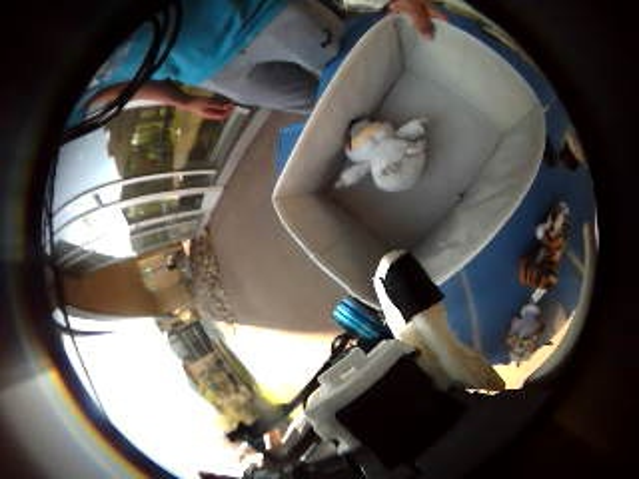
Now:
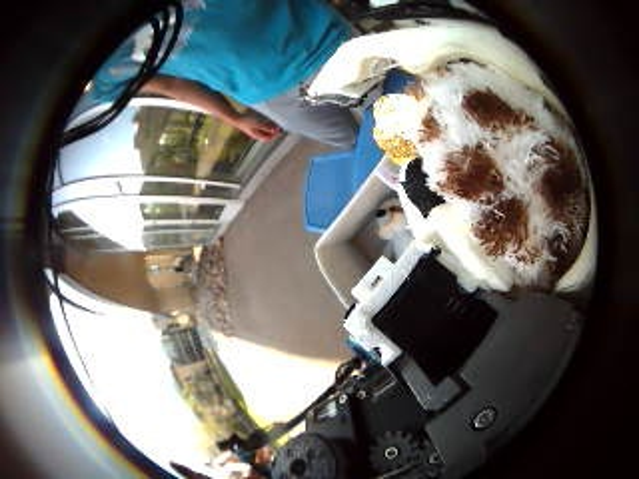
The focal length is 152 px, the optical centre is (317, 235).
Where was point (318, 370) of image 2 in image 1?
[317, 344]
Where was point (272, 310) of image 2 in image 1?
[267, 291]
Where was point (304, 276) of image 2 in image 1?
[292, 253]
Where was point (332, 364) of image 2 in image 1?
[329, 336]
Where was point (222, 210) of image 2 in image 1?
[202, 199]
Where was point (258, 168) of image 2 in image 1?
[232, 150]
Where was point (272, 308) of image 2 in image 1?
[267, 289]
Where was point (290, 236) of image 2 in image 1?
[273, 215]
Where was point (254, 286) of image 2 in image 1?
[246, 270]
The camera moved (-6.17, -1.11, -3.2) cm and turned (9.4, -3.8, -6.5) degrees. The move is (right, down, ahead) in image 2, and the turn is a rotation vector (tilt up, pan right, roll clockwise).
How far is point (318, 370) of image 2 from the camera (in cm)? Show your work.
In image 1: (317, 344)
Lens distortion: too large to triangulate
Depth by eye ~ 162.2 cm
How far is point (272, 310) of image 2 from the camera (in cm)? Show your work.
In image 1: (267, 291)
Lens distortion: small
Corrected for the turn = (267, 291) rotated by (-9.4, 3.8, 6.5) degrees = (267, 314)
Shift in x = 267 - 272 = -5 px, too small to triangulate
Depth by eye ~ 220.3 cm
